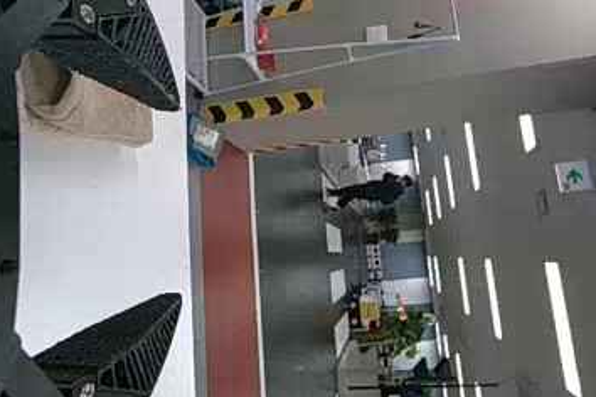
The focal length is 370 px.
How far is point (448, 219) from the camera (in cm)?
933.2
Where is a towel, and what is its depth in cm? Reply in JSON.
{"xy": [74, 106], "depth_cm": 29.8}
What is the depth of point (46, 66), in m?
0.29
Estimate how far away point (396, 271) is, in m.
14.59
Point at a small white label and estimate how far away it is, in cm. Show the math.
Position in the image: (571, 170)
Edge pixels: (558, 178), (590, 174)
Size in pixels = sqrt((590 - 558)^2 + (178 - 174)^2) = 32 px
Real size ≈ 22.7 cm
Distance = focal length * real size / size in pixels = 370 * 22.7 / 32 = 262.5 cm
